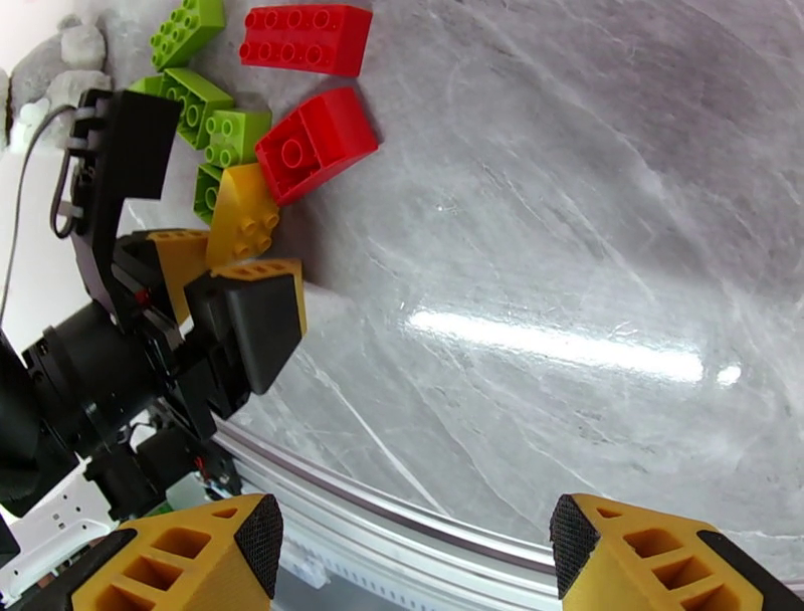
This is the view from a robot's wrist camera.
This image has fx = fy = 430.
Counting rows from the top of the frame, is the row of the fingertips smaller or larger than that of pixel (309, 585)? smaller
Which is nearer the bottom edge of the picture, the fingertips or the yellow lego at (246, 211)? the fingertips
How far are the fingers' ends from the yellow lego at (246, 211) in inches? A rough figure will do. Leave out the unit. 6
